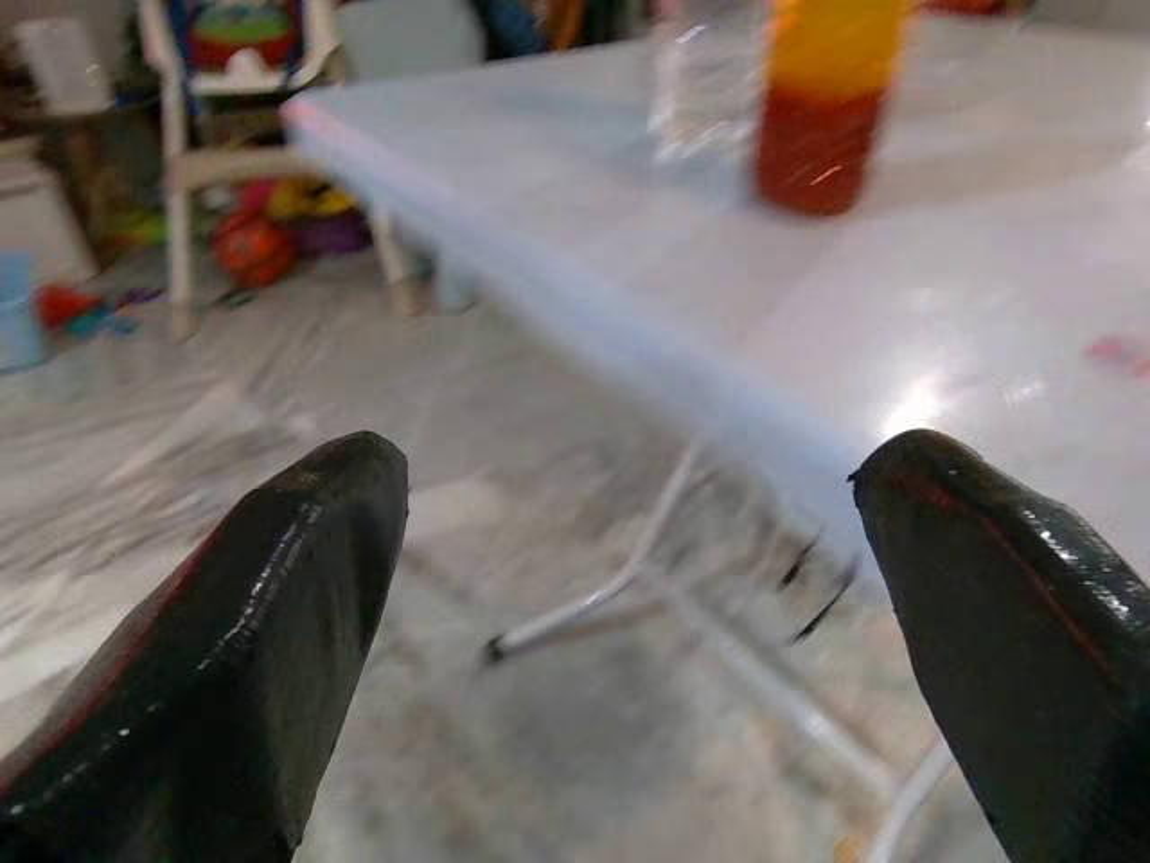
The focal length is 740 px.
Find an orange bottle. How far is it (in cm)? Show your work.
Location: (836, 45)
Opposite edges: (766, 95), (880, 110)
Apparent size = sqrt((880 - 766)^2 + (110 - 95)^2) = 115 px
True size ≈ 5.4 cm
Distance from the camera = focal length * true size / apparent size = 740 * 5.4 / 115 = 34.7 cm
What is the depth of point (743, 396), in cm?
28.7
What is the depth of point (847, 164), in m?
0.367
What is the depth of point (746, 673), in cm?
96.2
